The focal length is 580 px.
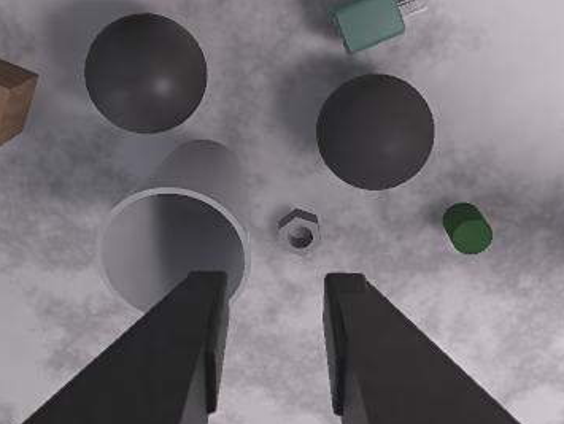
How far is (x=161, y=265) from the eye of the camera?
0.331m

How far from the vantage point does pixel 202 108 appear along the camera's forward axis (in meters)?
0.359

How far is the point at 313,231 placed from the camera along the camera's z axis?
38.0cm

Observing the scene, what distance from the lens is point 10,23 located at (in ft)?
1.108

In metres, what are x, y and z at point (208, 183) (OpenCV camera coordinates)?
(-0.036, -0.015, 0.289)

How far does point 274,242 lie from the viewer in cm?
39.9

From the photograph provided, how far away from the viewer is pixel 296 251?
387 mm

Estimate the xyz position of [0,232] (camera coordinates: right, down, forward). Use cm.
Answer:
(-19.3, 1.3, 40.0)

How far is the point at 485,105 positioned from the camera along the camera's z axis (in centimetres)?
35.5

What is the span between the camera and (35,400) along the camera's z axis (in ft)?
1.517
